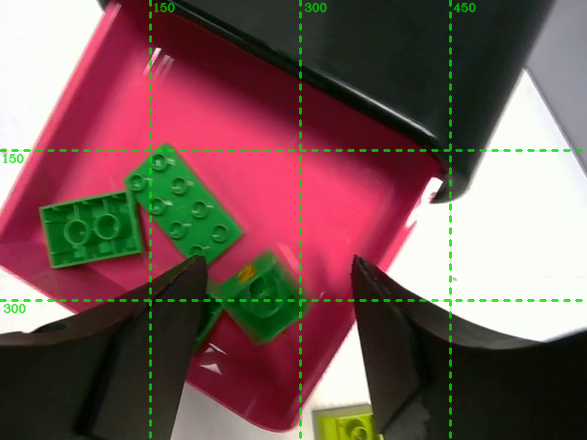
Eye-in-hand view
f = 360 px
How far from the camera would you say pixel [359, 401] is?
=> Approximately 29.0 cm
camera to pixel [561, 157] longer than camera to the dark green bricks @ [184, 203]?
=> Yes
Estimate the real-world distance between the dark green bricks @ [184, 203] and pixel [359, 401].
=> Approximately 21.7 cm
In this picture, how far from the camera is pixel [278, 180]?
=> Approximately 19.1 cm
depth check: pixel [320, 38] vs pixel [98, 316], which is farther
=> Pixel [320, 38]
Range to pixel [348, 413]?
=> Approximately 27.3 cm
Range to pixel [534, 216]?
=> Approximately 32.9 cm
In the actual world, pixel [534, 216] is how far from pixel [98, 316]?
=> Approximately 36.4 cm
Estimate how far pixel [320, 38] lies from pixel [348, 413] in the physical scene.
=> Approximately 25.6 cm
